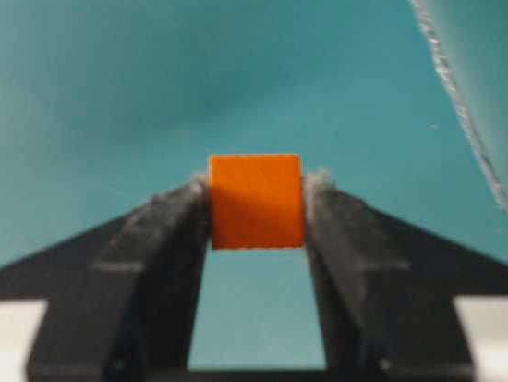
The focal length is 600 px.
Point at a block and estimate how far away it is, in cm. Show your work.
Position in the image: (255, 190)
Opposite edges: (255, 155), (257, 246)
Apparent size = √((257 − 255)² + (246 − 155)²) = 91 px
Physical size ≈ 2.3 cm
Distance = focal length × physical size / apparent size = 600 × 2.3 / 91 = 15.2 cm
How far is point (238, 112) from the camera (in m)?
0.29
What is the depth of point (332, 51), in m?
0.30
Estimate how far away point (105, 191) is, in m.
0.28
